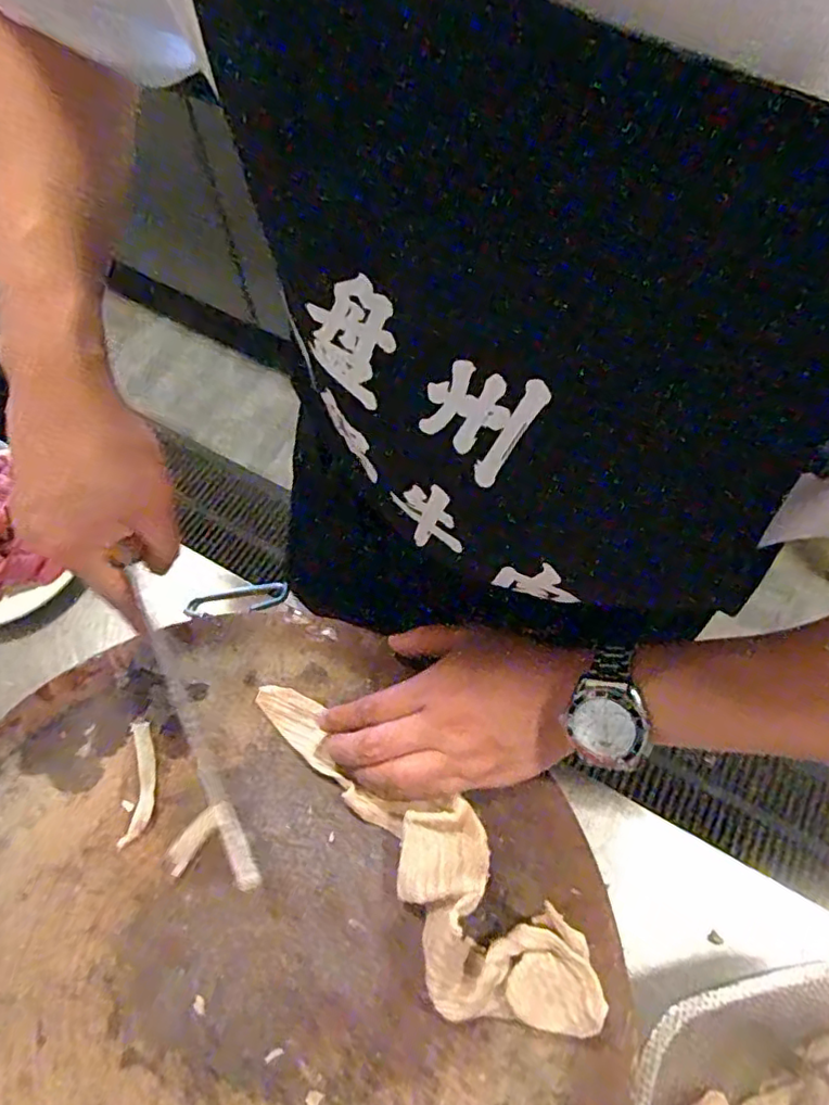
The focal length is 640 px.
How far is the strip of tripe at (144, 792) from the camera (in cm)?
38.3
